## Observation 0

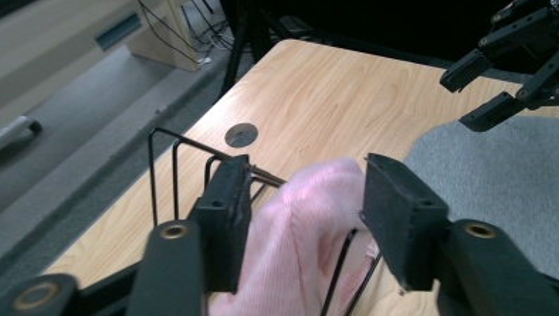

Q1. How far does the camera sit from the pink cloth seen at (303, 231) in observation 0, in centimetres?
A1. approximately 13.3 centimetres

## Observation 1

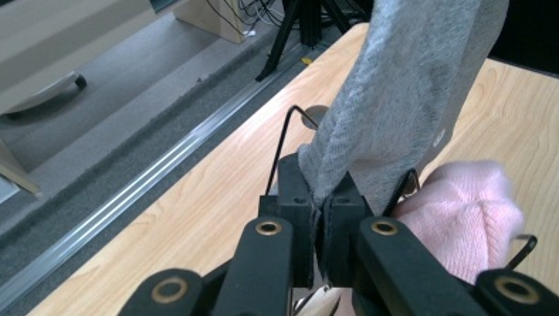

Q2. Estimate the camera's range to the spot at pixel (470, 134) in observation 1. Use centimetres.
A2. approximately 39.9 centimetres

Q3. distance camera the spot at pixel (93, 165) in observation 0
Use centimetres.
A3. approximately 130.0 centimetres

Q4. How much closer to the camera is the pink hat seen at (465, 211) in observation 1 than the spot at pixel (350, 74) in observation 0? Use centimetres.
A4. 35.6 centimetres

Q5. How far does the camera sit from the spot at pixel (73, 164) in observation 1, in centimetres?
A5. approximately 125.1 centimetres

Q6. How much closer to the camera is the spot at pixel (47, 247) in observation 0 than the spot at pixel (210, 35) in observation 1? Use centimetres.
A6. 62.9 centimetres

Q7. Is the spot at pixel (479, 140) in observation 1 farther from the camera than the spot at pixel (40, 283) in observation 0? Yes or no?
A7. yes

